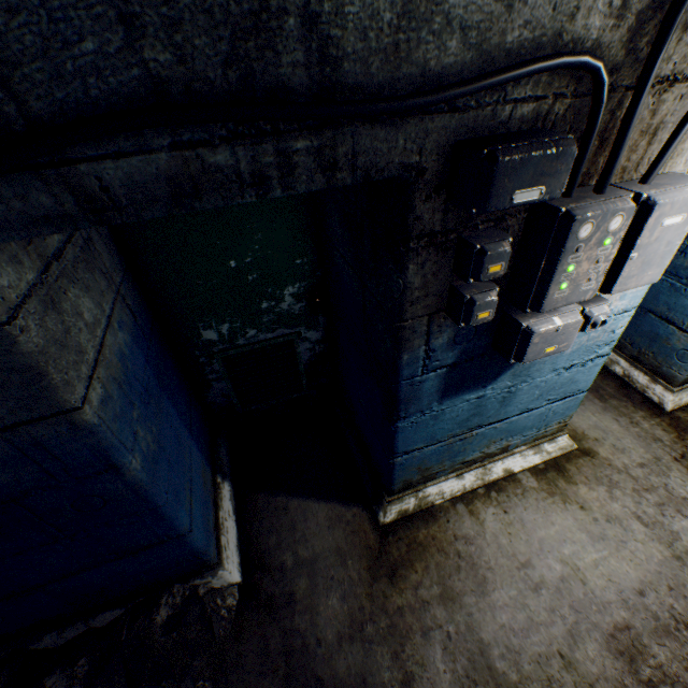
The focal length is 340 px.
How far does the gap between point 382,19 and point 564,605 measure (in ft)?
8.80

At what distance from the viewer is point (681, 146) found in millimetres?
1249

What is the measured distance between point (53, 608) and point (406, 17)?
2783mm

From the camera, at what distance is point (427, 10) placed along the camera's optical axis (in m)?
0.72

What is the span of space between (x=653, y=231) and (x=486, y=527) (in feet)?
6.18

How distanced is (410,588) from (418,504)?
0.47m

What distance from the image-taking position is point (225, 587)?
204cm

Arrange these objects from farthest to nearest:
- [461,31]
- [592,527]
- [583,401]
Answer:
[583,401], [592,527], [461,31]

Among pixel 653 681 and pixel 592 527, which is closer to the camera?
pixel 653 681

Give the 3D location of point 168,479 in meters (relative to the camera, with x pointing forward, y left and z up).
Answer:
(1.62, 0.83, -0.64)

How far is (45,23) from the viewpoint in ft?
1.86

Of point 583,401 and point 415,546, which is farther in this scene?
point 583,401

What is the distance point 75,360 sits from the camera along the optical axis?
3.69 feet

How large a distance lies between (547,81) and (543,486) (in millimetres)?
2409

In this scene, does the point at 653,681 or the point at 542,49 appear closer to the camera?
the point at 542,49

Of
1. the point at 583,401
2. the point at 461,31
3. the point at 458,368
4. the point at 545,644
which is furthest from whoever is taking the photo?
the point at 583,401

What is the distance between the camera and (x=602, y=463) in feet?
8.21

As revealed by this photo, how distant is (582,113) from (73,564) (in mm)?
2649

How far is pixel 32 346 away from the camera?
94cm

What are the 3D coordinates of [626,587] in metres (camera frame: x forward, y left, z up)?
(1.94, -1.59, -1.38)

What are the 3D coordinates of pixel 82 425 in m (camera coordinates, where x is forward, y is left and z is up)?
(1.13, 0.86, -0.27)

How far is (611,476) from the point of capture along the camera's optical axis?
2428 millimetres

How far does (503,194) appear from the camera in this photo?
0.92 meters
